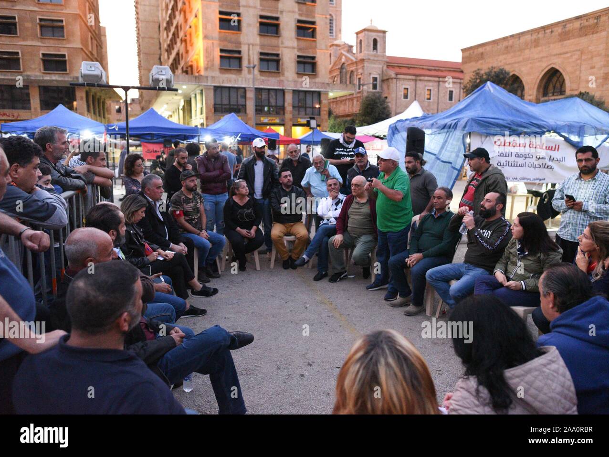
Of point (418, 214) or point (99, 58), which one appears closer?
point (418, 214)

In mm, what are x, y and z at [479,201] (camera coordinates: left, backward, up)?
(-2319, -5638, 355)

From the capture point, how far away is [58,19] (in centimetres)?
3832

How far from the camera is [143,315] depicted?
130 inches

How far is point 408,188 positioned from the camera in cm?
561

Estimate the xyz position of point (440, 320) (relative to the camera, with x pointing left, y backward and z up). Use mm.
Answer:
(-1588, -4958, -1073)

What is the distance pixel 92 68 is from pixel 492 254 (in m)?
7.45

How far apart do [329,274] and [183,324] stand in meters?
2.70

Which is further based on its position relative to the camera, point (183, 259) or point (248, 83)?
point (248, 83)

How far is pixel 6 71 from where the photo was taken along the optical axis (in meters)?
36.6

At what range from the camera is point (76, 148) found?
35.6 ft

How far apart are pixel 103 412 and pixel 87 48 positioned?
4844 centimetres

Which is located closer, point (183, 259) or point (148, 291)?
point (148, 291)

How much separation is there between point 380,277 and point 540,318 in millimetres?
2603

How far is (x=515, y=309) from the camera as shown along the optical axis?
3853mm

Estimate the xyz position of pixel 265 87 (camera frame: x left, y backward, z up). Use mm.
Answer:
(3669, -40235, 13339)

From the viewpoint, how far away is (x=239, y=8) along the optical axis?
130 ft

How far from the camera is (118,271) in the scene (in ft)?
5.92

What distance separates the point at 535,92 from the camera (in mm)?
46509

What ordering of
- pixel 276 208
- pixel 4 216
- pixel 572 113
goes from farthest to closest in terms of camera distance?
pixel 572 113, pixel 276 208, pixel 4 216

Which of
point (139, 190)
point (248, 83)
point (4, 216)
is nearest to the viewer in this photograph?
point (4, 216)

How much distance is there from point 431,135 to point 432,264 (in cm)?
527

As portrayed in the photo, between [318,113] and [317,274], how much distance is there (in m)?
37.9
